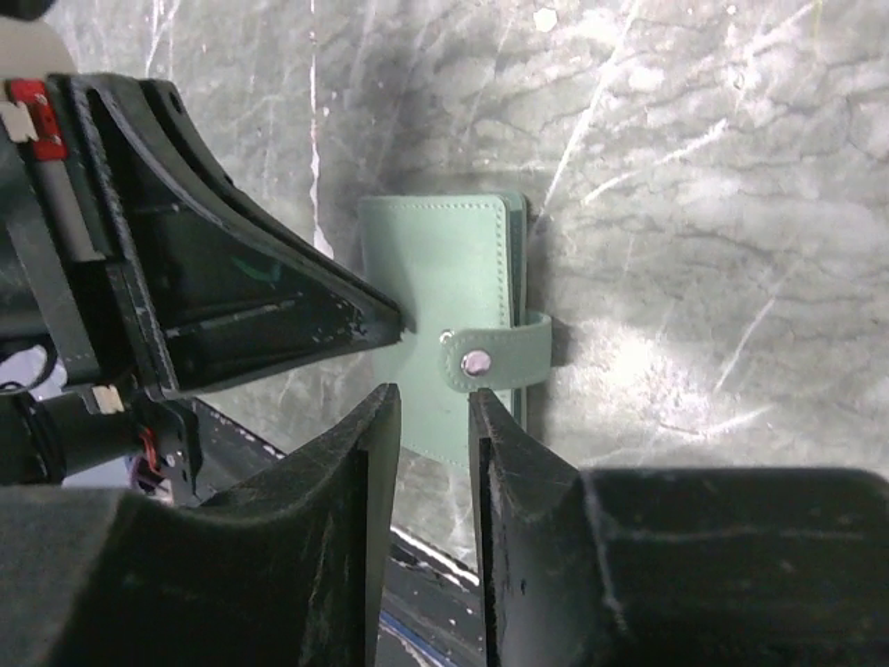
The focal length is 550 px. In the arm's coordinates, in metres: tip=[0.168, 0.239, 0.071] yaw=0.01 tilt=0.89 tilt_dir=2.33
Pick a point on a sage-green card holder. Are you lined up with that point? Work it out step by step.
Sage-green card holder: at (446, 256)
Spot straight below the gripper: (526, 355)
Error right in the picture ≈ -0.035 m
Error up in the picture ≈ 0.029 m
Picture right, in the arm's axes = (cos(yaw), sin(yaw)) = (cos(0.01), sin(0.01)) = (1.000, 0.010)
Picture up, in the arm's axes = (-sin(yaw), cos(yaw)) = (-0.010, 1.000)
Move = error right · picture right + error up · picture up = -0.035 · (1.000, 0.010) + 0.029 · (-0.010, 1.000) = (-0.035, 0.029) m
New position = tip + move = (0.168, 0.239) + (-0.035, 0.029) = (0.133, 0.268) m
Distance to move = √((-0.035)² + 0.029²) = 0.045 m
Lined up (within 0.02 m)? 0.045 ≥ 0.02, so no
